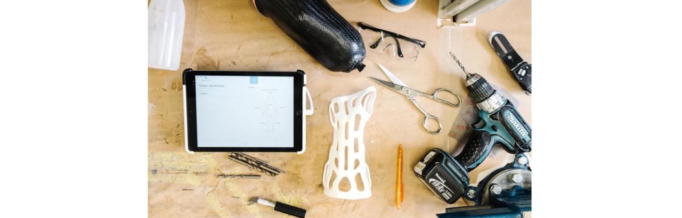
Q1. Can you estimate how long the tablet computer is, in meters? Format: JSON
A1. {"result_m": 0.25}

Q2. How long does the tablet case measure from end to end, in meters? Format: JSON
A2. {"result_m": 0.26}

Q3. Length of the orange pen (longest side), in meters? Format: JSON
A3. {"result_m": 0.13}

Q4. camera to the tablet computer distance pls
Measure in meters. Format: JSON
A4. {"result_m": 0.81}

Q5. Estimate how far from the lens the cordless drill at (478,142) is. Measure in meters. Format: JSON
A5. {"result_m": 0.81}

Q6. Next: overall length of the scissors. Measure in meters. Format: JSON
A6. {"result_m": 0.19}

